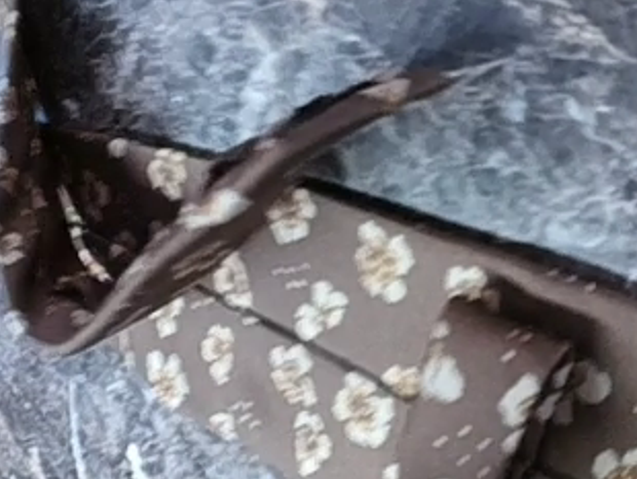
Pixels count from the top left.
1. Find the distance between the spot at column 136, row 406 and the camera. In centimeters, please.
16.7 centimeters or so.
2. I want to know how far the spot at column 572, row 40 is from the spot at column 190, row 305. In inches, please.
Just about 3.5 inches.
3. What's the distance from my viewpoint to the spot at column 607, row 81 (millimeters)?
78 millimeters.
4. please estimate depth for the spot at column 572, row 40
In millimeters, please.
The spot at column 572, row 40 sits about 80 millimeters away.
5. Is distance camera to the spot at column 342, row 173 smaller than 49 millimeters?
No.
